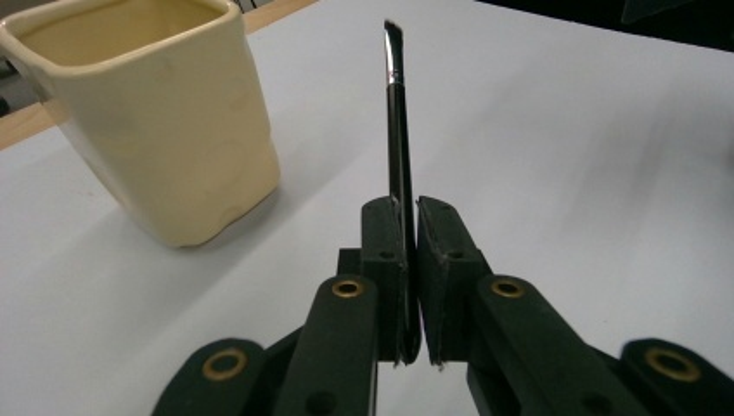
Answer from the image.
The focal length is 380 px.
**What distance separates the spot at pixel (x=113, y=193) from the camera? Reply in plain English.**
Its depth is about 19.9 cm.

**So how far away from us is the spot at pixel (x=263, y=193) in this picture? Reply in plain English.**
Roughly 22.5 cm from the viewpoint.

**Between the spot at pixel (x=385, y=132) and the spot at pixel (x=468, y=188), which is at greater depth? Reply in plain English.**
That's the spot at pixel (x=385, y=132).

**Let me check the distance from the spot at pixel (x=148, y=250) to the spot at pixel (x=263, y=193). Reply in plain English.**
About 7.1 cm apart.

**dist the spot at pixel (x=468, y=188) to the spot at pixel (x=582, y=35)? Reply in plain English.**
I'd say 26.9 cm.

